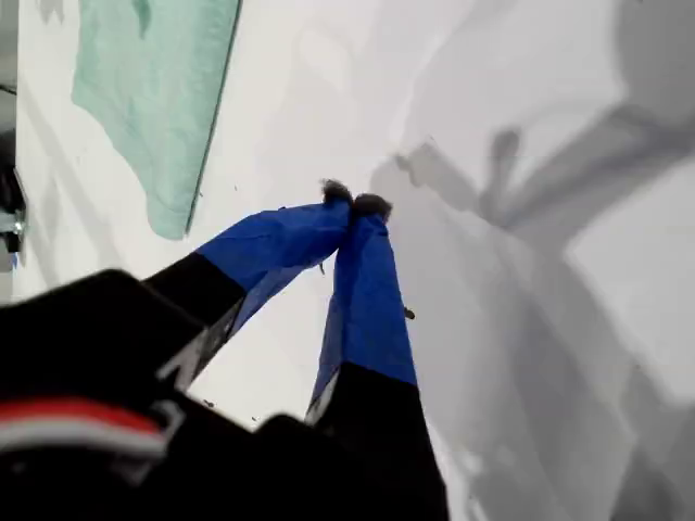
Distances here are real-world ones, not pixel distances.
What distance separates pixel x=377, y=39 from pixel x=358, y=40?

0.9cm

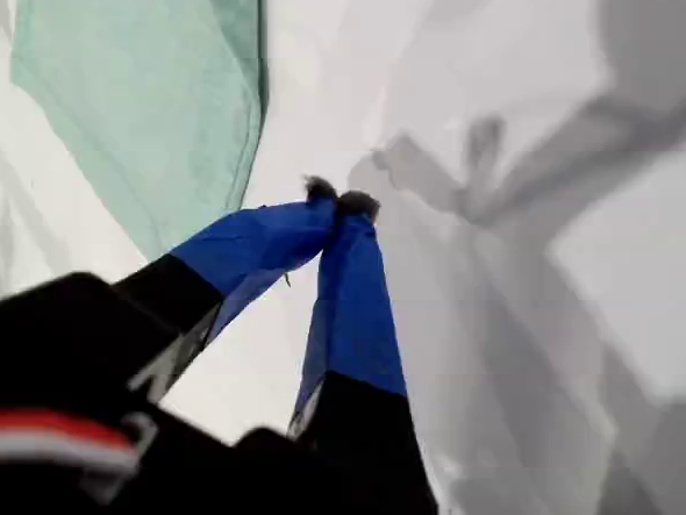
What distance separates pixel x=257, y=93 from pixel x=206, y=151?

4.3cm

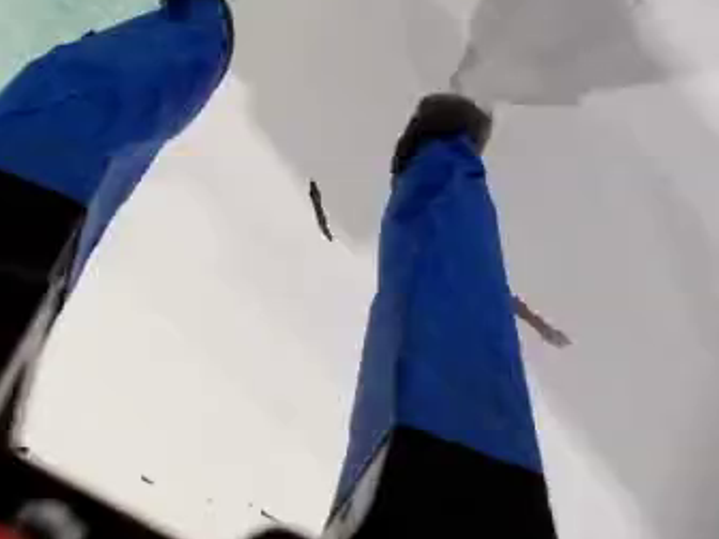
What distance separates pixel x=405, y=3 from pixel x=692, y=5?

5.1cm

